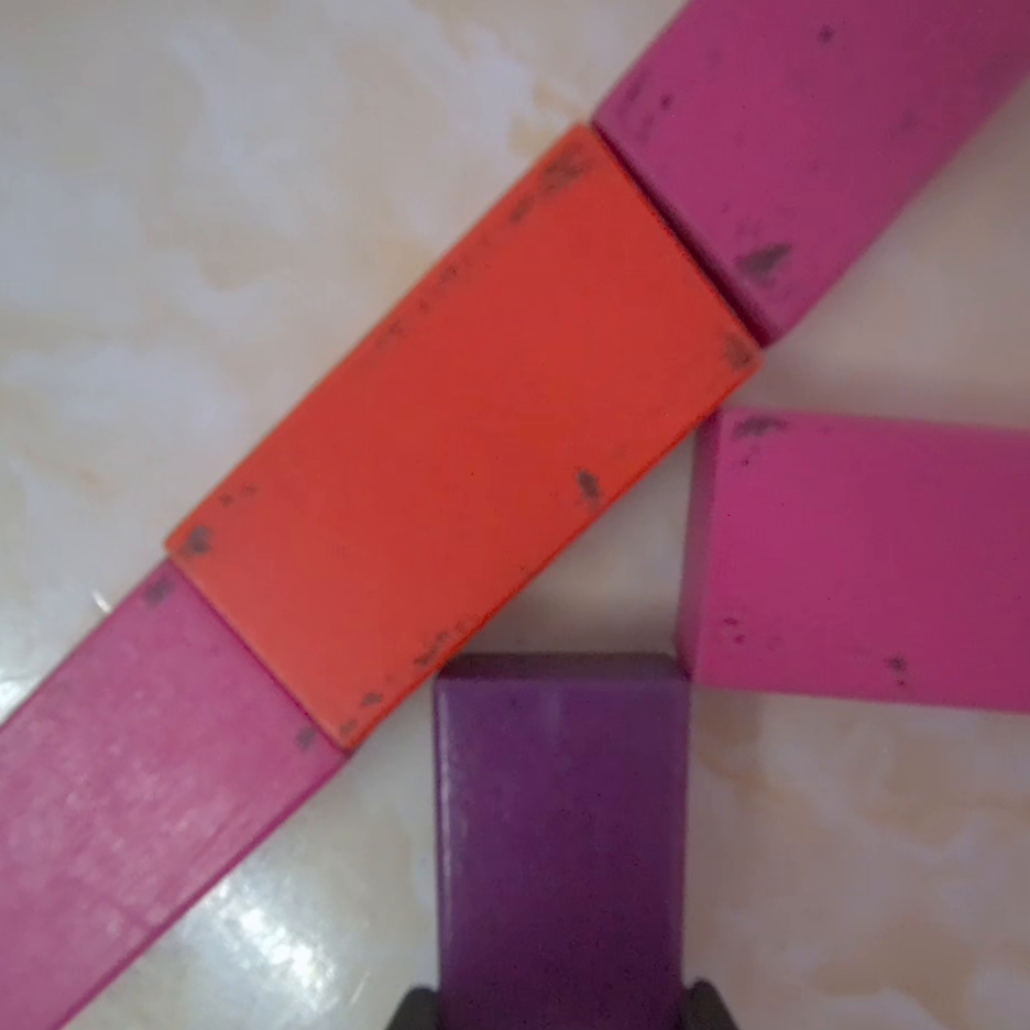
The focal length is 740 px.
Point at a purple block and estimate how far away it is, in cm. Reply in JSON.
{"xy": [558, 731], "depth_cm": 8.2}
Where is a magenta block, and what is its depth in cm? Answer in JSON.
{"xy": [154, 758], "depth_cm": 8.4}
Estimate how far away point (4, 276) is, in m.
0.090
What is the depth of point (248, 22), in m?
0.086
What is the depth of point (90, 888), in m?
0.086
